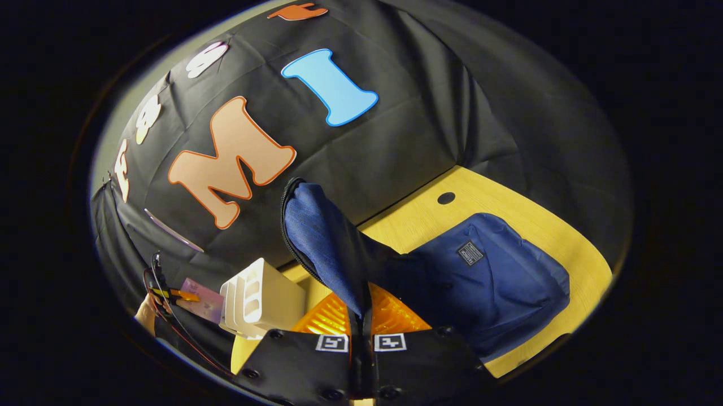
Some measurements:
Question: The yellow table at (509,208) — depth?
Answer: Roughly 12.8 inches from the viewpoint.

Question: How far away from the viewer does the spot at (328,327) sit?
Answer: Roughly 2.9 inches.

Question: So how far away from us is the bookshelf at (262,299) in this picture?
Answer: 12.6 inches from the camera.

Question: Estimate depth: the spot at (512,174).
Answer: It's roughly 19.1 inches from the lens.

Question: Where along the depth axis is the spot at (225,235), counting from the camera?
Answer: That's 19.4 inches.

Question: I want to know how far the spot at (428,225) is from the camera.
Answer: 17.9 inches or so.

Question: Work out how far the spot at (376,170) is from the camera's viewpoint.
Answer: It's 20.3 inches away.

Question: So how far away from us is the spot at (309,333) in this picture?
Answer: It's about 2.5 inches away.

